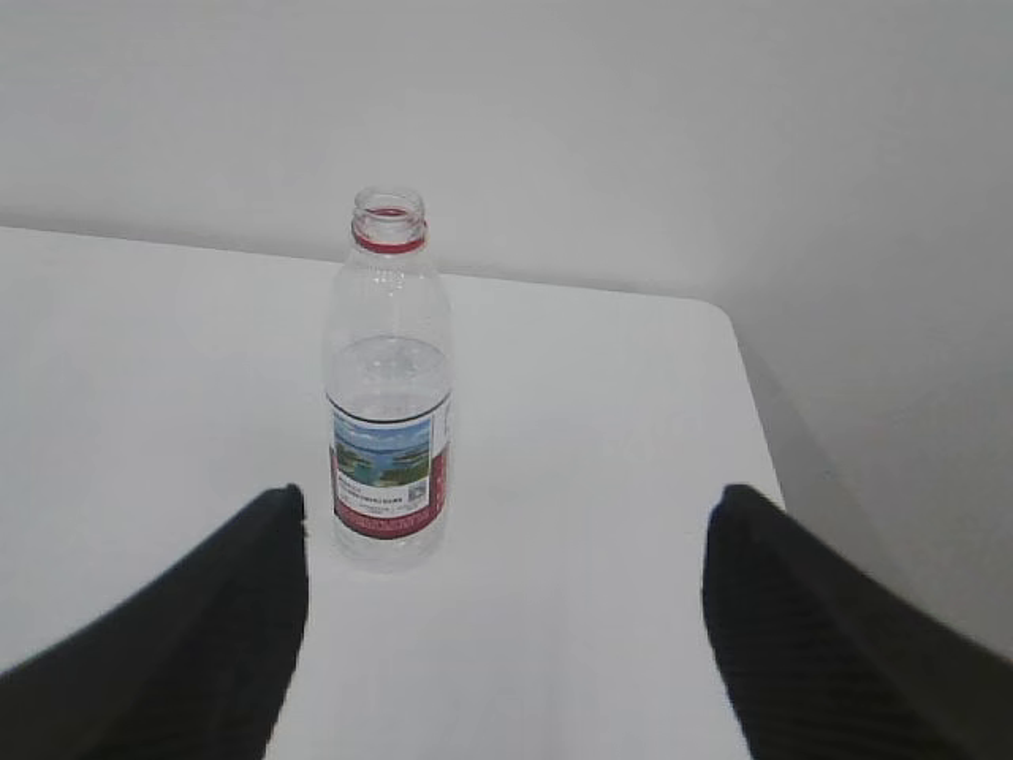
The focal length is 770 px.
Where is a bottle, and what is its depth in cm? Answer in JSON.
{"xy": [388, 320], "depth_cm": 34.0}
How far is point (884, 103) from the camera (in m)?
0.57
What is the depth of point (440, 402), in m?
0.37
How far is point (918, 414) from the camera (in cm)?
77.4
